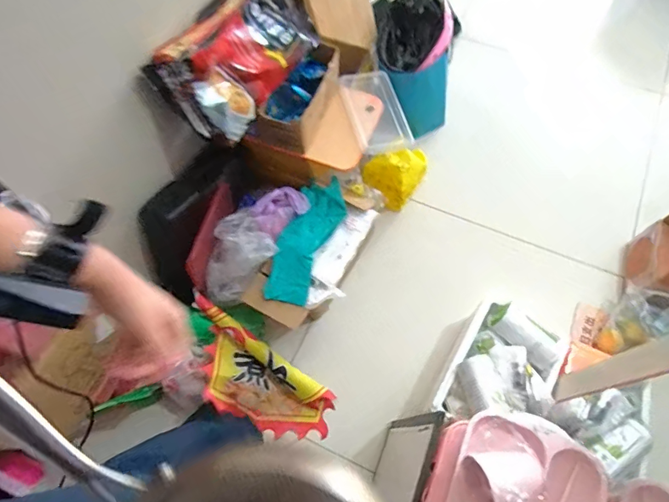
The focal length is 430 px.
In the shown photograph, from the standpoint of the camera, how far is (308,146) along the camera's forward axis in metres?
1.140

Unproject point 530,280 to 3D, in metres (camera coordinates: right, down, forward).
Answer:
(0.589, 0.090, 1.311)

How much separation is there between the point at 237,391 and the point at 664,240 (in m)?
1.183

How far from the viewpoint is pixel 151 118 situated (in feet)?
2.934

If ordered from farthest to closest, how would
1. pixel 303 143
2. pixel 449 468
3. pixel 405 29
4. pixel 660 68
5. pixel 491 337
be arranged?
pixel 660 68, pixel 405 29, pixel 303 143, pixel 491 337, pixel 449 468

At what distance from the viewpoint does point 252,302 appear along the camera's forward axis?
43.69 inches

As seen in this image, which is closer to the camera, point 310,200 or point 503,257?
point 310,200

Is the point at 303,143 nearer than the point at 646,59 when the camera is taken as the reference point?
Yes

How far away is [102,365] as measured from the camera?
102.7 cm

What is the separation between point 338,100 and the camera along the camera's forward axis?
45.94 inches

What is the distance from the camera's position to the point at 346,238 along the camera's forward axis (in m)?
1.131

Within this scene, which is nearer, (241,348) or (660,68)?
(241,348)

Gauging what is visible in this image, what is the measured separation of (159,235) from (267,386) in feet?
1.551

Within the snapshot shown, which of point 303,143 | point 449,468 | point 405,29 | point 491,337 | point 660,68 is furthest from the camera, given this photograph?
point 660,68

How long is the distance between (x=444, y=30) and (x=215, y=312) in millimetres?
988

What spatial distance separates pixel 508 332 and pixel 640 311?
1.202 ft

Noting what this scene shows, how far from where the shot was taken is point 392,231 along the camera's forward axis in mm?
1407

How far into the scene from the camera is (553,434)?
25.99 inches

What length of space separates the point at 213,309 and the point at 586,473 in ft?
2.810

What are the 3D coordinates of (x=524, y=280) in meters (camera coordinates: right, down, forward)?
(0.576, 0.091, 1.320)

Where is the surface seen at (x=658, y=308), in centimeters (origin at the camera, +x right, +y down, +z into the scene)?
(79.8, 14.2, 107.1)

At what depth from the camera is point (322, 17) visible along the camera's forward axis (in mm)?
1489

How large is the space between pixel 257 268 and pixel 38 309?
0.816m
